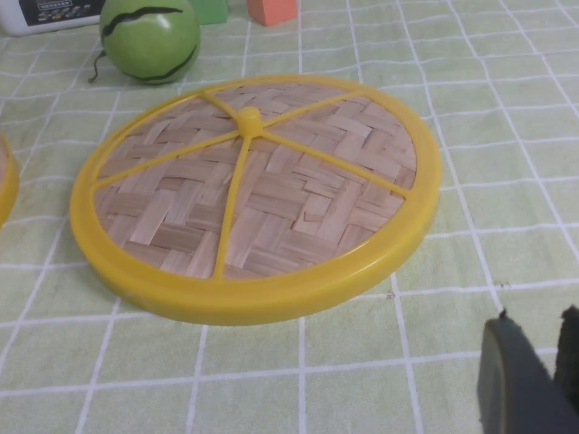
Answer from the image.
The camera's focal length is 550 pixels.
distance camera the point at (564, 120)
I need it in mm. Leave out the unit.
367
Depth ordering question: the point at (576, 289) in front of the point at (533, 206) relative to the camera? (yes/no)
yes
What is the direct line distance between the point at (564, 120) and the point at (258, 417)? I need it in mm. Leave out the unit.
281
Next, the distance between the point at (57, 186) and the point at (560, 250). I need it in mm. Leave out the unit.
320
From the point at (114, 92), how far is the point at (533, 206)? I need it in mm. Leave out the unit.
343
From the camera, how far is the point at (258, 417)? I need it in mm. Leave out the unit.
242
Which would the camera see as farther away: the point at (560, 250) or the point at (57, 186)?
point at (57, 186)
Tell me how far into the scene the point at (114, 92) sits, measured from the camera. I need it in mm. Leave out the unit.
472
